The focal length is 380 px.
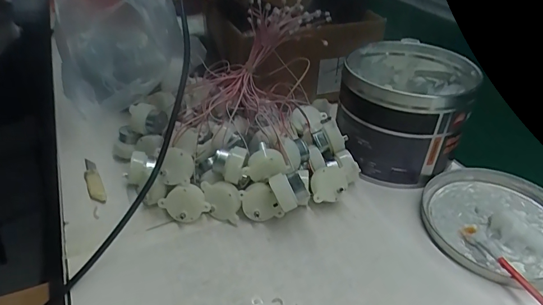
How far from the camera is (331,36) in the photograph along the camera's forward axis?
1.489 feet

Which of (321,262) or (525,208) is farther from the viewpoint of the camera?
(525,208)

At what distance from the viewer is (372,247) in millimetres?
316

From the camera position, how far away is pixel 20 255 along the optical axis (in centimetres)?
134.3

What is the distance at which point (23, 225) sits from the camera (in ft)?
4.14

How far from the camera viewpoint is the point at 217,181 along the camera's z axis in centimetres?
33.2

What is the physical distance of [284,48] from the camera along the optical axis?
41.2 cm

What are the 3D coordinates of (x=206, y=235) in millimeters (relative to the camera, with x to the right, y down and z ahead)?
(-56, 70, 325)

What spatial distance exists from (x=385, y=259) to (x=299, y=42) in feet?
0.81

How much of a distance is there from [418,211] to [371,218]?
44mm

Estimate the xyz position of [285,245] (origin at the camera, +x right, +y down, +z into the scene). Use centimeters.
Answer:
(1.2, 7.8, 31.9)

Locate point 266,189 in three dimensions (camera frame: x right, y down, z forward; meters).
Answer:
(-0.004, 0.031, 0.326)

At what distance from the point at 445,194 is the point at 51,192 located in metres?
1.17

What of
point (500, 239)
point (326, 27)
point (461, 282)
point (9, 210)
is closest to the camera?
point (461, 282)

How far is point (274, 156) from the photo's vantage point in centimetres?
32.2

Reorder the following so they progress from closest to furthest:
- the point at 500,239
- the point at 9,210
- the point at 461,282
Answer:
1. the point at 461,282
2. the point at 500,239
3. the point at 9,210

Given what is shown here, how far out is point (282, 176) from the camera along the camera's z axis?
323 millimetres

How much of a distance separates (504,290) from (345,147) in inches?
6.83

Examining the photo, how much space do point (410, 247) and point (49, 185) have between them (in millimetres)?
1139

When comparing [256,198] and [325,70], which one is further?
[325,70]

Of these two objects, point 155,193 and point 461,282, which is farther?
point 155,193

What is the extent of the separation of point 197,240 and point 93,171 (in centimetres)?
13.6

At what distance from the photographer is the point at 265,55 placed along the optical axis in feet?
1.29
